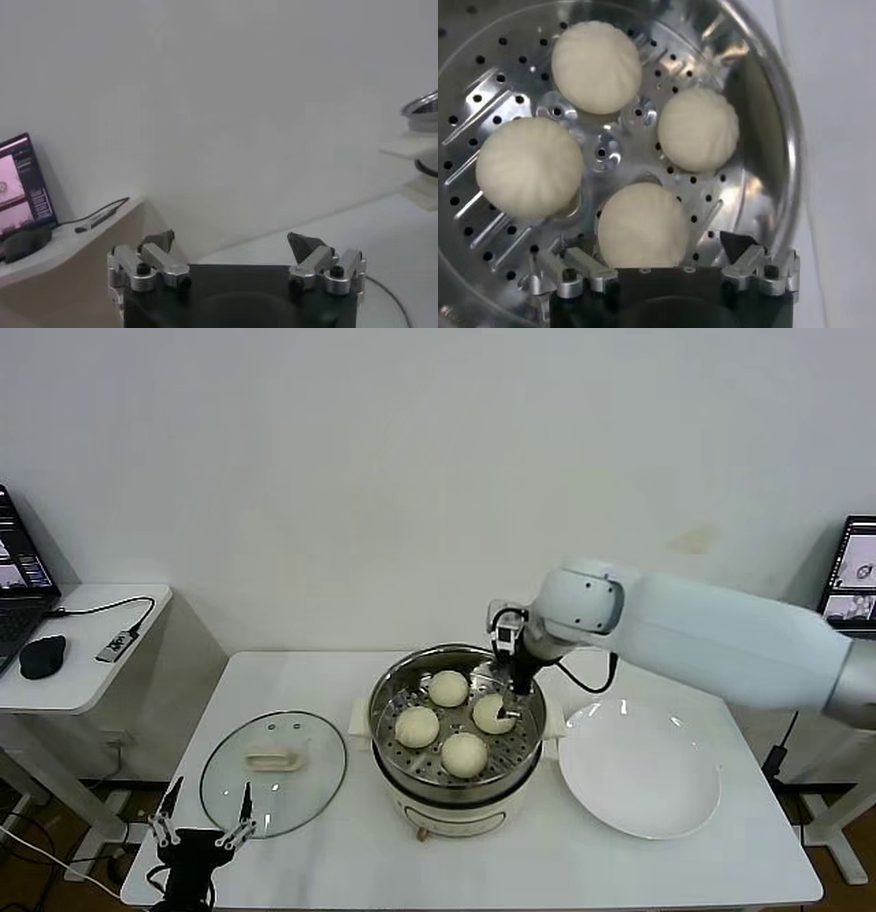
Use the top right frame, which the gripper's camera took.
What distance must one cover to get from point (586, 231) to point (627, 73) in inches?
5.18

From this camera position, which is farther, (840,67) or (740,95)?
(840,67)

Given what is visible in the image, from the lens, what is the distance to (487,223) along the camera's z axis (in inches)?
8.96

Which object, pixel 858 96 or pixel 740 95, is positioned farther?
pixel 858 96

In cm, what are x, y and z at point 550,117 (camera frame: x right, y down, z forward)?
(-9.1, -3.9, 25.8)

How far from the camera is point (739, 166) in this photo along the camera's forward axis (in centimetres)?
28.8

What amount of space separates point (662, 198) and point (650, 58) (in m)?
0.138

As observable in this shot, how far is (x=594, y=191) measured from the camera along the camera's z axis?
0.844 feet

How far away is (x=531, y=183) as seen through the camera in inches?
7.68

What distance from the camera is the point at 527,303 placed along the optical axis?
22.0cm

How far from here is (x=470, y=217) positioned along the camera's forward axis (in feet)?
0.738

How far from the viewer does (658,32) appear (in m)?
0.301

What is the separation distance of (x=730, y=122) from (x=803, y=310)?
0.364 meters

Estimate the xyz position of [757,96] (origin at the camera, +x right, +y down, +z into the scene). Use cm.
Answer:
(8.4, -5.7, 26.1)

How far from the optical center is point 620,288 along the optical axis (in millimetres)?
148

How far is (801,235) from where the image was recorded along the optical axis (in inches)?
18.93

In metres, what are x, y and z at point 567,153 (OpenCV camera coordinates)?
(-0.062, -0.007, 0.210)

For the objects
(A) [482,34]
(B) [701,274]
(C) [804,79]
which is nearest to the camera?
(B) [701,274]

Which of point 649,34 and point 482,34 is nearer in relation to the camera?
point 482,34

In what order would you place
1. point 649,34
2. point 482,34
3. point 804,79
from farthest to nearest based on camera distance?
point 804,79, point 649,34, point 482,34

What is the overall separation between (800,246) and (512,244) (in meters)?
0.419

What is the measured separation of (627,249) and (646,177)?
0.067 meters

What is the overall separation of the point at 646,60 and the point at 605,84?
75 millimetres
